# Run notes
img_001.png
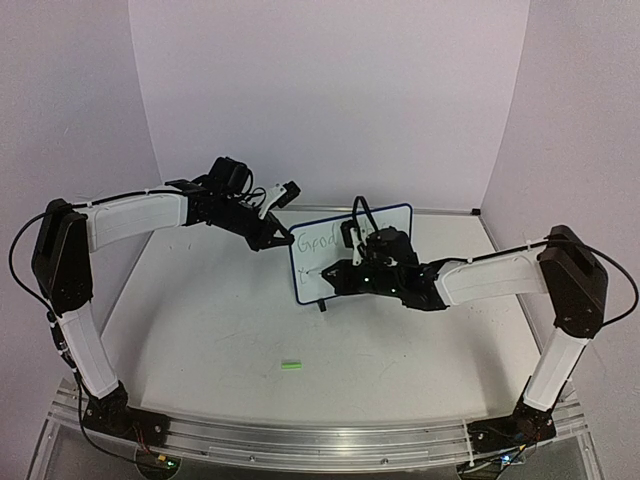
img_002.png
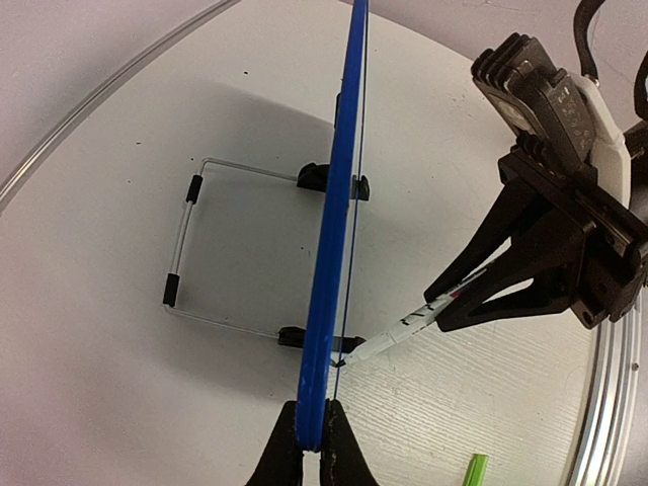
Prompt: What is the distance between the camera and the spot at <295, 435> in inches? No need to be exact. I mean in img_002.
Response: roughly 3 inches

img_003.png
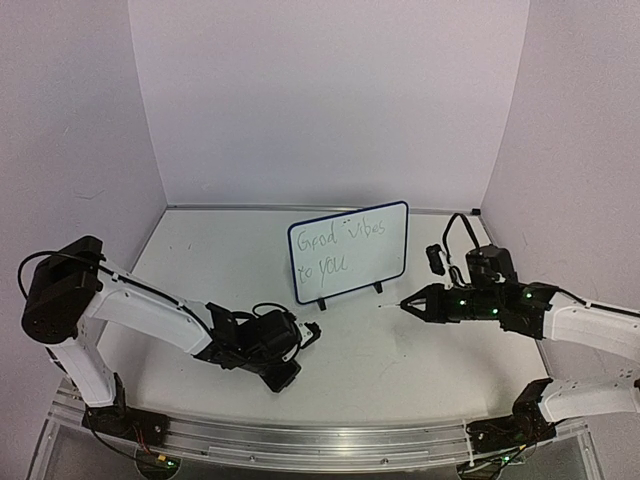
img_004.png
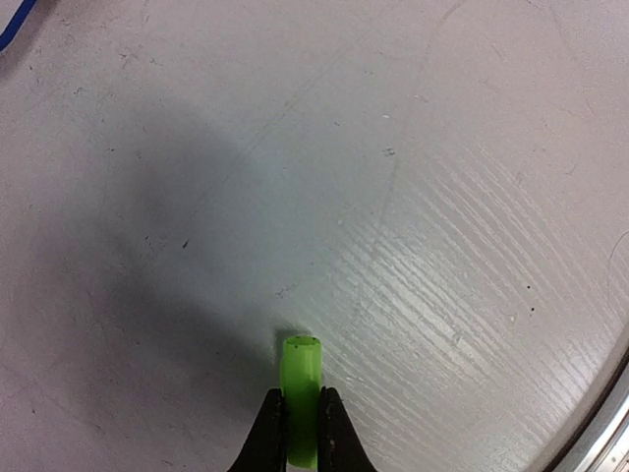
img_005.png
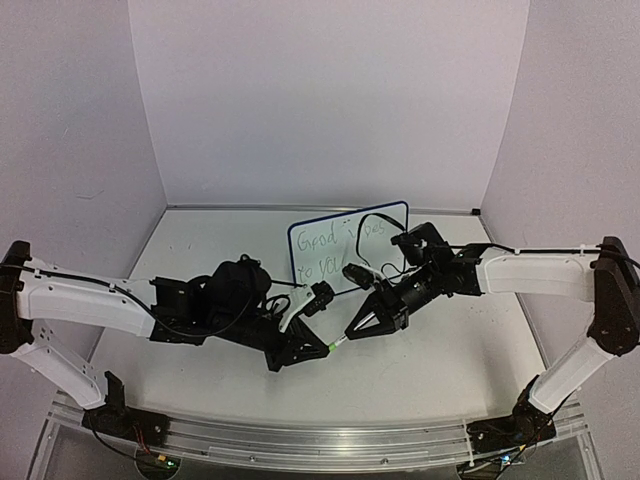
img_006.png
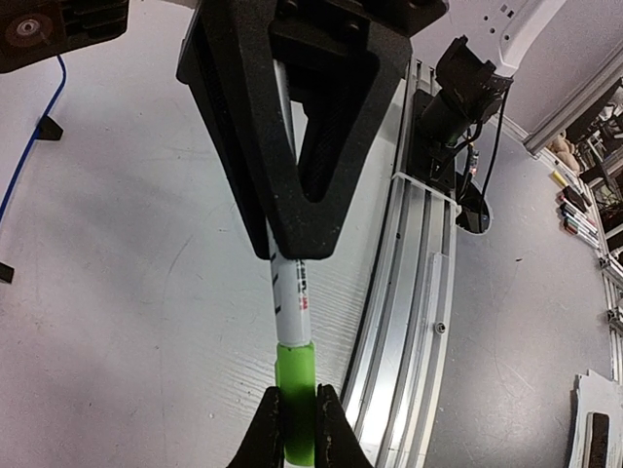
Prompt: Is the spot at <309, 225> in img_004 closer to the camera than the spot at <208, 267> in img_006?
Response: yes

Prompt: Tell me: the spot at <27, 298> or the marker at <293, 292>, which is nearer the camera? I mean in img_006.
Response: the marker at <293, 292>

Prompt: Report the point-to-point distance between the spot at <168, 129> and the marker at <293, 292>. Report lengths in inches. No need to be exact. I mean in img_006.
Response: roughly 12 inches

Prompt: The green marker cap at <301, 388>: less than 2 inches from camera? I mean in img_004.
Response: no

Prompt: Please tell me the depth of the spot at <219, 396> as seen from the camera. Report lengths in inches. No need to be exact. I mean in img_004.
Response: roughly 4 inches

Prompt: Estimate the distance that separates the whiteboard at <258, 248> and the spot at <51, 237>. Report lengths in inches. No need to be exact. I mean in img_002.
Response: roughly 9 inches

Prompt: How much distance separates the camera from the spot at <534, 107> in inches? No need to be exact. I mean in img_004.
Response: roughly 4 inches

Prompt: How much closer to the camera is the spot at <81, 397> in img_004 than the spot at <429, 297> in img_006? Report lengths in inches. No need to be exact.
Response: 9 inches

